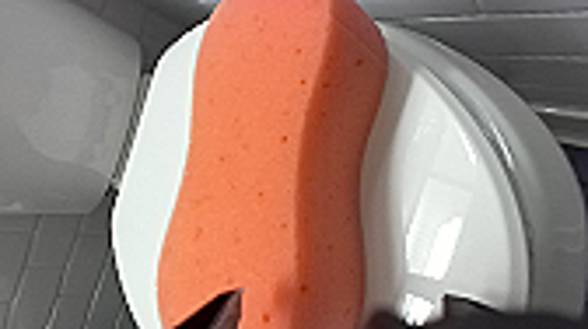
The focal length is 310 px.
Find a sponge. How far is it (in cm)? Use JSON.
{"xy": [271, 166], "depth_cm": 15.2}
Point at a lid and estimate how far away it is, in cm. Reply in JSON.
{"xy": [439, 201], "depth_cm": 15.6}
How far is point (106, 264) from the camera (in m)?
0.762
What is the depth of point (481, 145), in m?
0.148
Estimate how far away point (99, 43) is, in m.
0.495
